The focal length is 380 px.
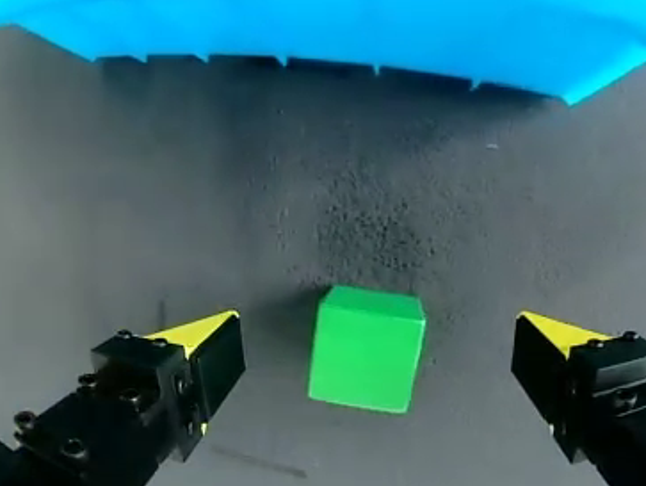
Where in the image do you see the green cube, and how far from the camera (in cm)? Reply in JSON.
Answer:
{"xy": [367, 348], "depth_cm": 10.0}

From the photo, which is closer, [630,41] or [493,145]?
[630,41]

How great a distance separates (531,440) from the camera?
4.76 inches

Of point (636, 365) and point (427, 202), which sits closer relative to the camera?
point (636, 365)

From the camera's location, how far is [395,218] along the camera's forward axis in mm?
125

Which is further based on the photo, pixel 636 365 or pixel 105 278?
pixel 105 278

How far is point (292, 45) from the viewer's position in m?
0.110

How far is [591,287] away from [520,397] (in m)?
0.050

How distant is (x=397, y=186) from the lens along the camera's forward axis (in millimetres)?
124

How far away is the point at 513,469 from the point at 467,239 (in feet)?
0.338

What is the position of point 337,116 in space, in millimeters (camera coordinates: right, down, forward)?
(4, -44, 127)

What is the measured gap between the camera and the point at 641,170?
104 mm

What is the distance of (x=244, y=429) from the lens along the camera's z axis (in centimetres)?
14.4

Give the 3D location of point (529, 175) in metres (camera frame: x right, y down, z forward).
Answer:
(0.071, -0.022, 0.115)

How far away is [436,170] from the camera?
12.1 centimetres

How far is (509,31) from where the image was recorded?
7.2 cm

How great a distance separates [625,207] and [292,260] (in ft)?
0.414

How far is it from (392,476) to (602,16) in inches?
6.60
